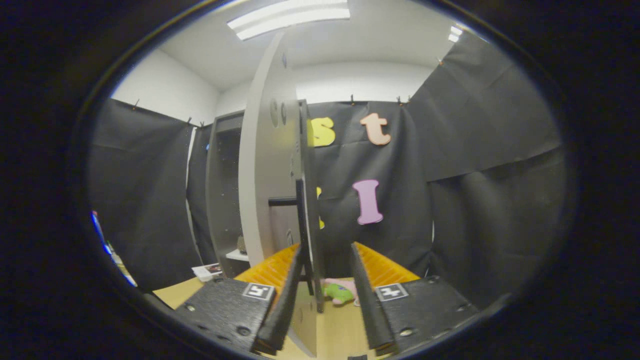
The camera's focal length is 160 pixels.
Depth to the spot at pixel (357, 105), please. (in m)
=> The spot at pixel (357, 105) sits about 1.004 m away.
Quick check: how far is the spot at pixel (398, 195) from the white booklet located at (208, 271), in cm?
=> ~117.6 cm
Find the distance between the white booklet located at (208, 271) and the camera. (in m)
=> Somewhere near 0.515 m.
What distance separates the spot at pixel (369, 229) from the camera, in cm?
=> 88.0 cm or so.
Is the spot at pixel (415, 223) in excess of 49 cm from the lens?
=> yep
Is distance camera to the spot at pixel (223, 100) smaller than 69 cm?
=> nope
